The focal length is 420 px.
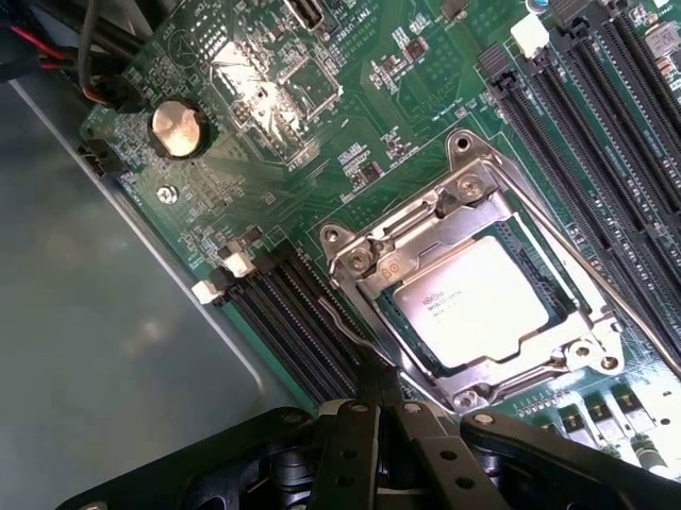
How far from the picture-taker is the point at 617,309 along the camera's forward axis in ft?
0.457

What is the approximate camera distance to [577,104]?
0.121m

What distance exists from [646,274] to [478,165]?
6.5 centimetres

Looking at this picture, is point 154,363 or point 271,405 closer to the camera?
point 154,363

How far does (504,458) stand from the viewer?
0.310ft

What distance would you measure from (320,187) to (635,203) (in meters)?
0.101

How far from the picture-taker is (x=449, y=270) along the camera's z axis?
143mm

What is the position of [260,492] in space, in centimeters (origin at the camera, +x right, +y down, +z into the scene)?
(-1.8, 5.3, 9.5)

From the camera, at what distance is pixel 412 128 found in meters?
0.137

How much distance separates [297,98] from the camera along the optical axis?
14.3cm

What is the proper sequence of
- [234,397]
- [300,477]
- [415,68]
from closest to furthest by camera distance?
[300,477] < [415,68] < [234,397]

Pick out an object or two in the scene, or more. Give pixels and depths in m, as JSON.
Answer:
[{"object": "coin battery", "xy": [177, 128], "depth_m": 0.152}, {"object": "cpu cover", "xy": [367, 266], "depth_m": 0.151}, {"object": "thin metal locking lever", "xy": [342, 324], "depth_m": 0.167}]

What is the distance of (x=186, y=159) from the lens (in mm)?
161

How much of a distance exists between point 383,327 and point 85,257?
0.364 ft

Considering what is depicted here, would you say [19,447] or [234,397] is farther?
[234,397]

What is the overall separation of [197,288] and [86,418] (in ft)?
0.183

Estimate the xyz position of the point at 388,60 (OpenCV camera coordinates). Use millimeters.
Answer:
(16, -63, 132)

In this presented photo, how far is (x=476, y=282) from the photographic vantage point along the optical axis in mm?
142
